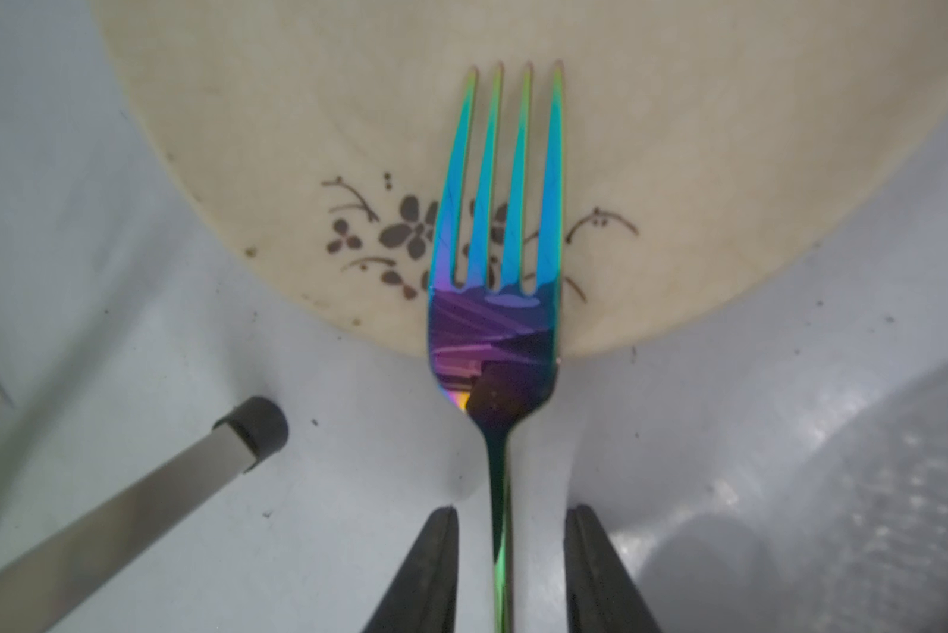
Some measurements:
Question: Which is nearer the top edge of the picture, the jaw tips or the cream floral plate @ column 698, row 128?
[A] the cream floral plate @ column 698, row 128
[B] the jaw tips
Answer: A

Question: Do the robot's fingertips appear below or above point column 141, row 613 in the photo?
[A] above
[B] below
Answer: A

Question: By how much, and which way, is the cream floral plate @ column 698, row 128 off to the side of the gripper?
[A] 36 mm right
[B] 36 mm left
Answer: A

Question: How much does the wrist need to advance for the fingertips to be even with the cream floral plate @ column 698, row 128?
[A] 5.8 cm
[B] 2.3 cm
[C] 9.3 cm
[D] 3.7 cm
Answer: B

